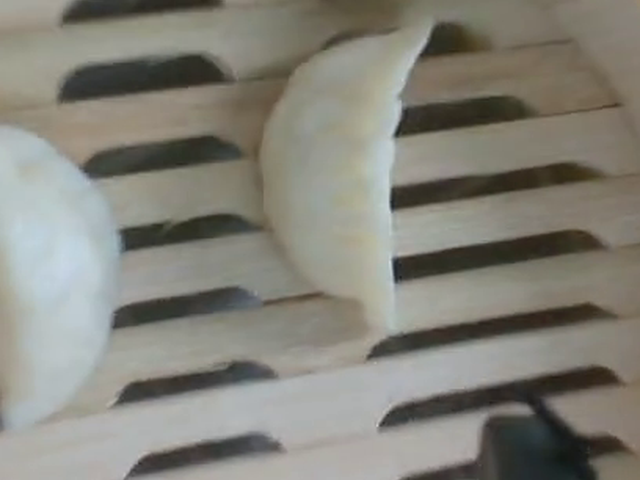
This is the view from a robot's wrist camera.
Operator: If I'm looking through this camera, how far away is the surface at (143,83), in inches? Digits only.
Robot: 10.5
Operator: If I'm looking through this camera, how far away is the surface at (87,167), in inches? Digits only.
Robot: 10.4
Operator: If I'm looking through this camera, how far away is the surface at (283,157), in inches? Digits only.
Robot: 10.3
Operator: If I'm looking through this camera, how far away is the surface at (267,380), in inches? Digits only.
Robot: 10.7
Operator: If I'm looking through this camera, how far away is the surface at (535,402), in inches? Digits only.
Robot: 10.5
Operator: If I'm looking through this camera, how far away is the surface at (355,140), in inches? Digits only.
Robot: 10.0
